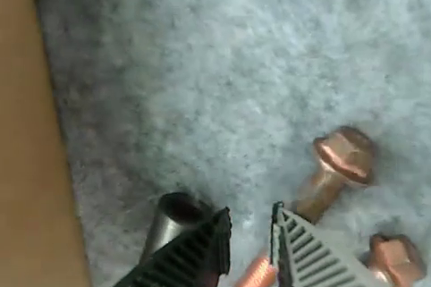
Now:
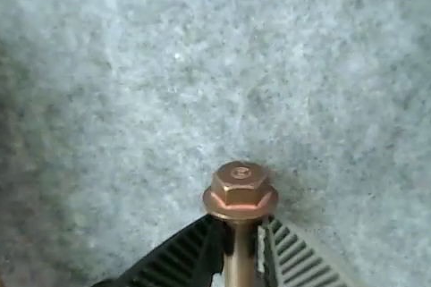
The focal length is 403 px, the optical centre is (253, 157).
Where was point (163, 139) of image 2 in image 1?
[250, 33]
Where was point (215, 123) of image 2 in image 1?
[309, 16]
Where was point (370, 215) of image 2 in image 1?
out of view
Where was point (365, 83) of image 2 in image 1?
out of view
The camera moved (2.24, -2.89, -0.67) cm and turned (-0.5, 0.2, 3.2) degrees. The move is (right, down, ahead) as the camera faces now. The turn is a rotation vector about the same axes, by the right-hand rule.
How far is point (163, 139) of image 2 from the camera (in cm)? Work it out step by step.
Same point in image 1: (250, 33)
Lens distortion: small
With the camera's turn undone = (250, 33) rotated by (0.5, -0.2, -3.2) degrees = (242, 30)
Shift in y = 30 − 139 = -109 px
Pixels from centre = 30 − 157 = -127 px
Depth = (focal length × move down − pixels from centre × move ahead) / shift = (403 × (-2.89) − (-127) × (-0.67)) / (-109) = (-1164.67 − 85.09) / (-109) = -1249.76 / (-109) = 11.5 cm
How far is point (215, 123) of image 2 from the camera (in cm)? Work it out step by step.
Same point in image 1: (309, 16)
Lens distortion: small
With the camera's turn undone = (309, 16) rotated by (0.5, -0.2, -3.2) degrees = (300, 9)
Shift in y = 9 − 123 = -114 px
Pixels from centre = 9 − 157 = -148 px
Depth = (focal length × move down − pixels from centre × move ahead) / shift = (403 × (-2.89) − (-148) × (-0.67)) / (-114) = (-1164.67 − 99.16) / (-114) = -1263.83 / (-114) = 11.1 cm
